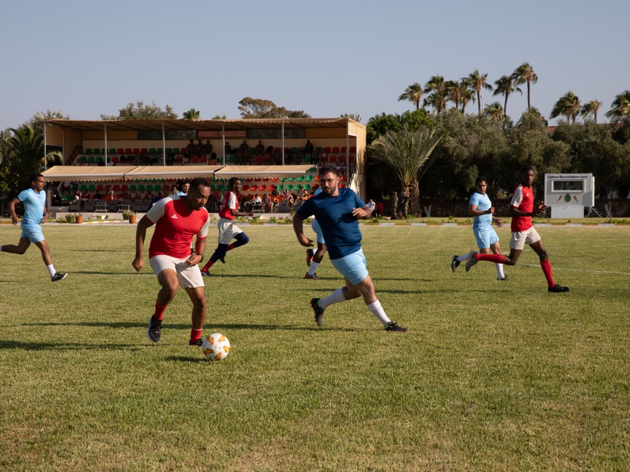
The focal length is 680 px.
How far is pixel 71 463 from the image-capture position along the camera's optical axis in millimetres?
4078

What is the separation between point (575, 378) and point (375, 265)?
391 inches

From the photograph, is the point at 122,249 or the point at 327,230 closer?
the point at 327,230

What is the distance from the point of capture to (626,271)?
45.4ft

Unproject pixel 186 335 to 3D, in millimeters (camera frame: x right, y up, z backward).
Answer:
(-1460, -1131, -7750)

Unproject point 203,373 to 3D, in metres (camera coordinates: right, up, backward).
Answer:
(-0.99, -1.22, -6.05)

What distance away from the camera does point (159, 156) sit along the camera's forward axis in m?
56.3

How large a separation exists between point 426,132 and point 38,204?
4023 cm

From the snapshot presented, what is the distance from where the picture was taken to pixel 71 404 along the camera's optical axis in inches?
204

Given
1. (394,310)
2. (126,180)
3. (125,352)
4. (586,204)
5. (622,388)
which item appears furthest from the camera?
(126,180)

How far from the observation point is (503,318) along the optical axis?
868 cm

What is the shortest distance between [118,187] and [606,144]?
126 ft

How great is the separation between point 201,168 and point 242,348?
1791 inches

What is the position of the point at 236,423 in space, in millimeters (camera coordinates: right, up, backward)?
(-545, -1301, -4739)

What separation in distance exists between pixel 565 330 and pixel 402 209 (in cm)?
4265

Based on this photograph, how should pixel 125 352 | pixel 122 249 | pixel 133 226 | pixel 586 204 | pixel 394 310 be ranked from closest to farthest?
pixel 125 352
pixel 394 310
pixel 122 249
pixel 133 226
pixel 586 204

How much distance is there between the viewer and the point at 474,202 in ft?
41.1

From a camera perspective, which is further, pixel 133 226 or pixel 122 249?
pixel 133 226

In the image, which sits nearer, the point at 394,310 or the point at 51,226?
the point at 394,310

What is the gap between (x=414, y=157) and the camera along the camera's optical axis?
165 feet

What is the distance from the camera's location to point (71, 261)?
17079 millimetres

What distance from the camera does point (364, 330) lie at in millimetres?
8019

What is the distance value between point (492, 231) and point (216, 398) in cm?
920
